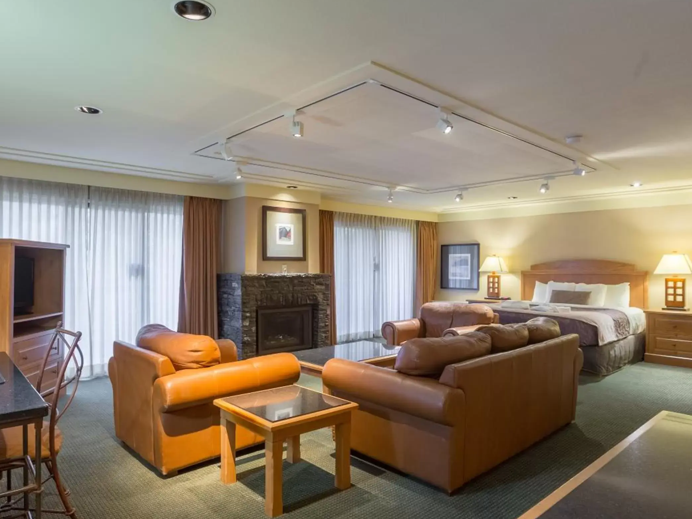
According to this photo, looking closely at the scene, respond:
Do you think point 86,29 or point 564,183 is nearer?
point 86,29

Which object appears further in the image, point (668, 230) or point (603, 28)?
point (668, 230)

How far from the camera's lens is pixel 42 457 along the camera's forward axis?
2.18 meters

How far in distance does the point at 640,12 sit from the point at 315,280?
5276 mm

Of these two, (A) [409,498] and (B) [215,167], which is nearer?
(A) [409,498]

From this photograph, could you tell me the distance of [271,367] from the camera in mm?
3083

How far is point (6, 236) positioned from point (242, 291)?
261 centimetres

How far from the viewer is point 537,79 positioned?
113 inches

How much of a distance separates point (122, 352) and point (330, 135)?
237 cm

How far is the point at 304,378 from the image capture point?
17.3 ft

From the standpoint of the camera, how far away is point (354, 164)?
206 inches

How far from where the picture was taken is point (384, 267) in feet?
28.7

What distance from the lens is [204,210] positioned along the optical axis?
637 centimetres

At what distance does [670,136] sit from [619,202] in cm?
342

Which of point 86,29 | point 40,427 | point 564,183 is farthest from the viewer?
point 564,183

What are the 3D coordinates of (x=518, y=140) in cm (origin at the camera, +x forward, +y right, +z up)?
(415, 148, 102)

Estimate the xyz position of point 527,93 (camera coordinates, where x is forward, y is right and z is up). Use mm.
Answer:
(3099, 1154, 1053)

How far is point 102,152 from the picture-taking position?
460 cm

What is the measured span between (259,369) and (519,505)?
5.61ft

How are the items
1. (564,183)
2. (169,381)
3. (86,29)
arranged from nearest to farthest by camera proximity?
(86,29) < (169,381) < (564,183)

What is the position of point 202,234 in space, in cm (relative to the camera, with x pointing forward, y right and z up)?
(632, -194, 32)

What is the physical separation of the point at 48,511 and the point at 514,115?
3783 millimetres

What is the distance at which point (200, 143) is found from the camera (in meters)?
4.35
